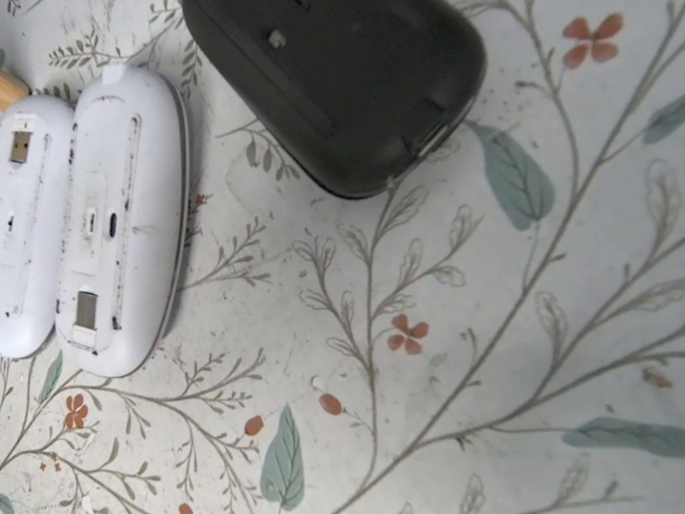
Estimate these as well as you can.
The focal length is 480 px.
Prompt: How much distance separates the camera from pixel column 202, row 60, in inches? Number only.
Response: 7.8

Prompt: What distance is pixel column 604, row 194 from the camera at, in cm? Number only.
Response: 14.5

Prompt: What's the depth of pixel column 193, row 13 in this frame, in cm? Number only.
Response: 17.3

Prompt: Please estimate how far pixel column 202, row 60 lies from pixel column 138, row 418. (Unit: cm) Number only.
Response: 14.1

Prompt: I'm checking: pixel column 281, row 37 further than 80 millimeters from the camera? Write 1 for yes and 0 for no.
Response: 1

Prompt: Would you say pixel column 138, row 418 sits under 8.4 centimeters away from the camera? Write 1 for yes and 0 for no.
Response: 0

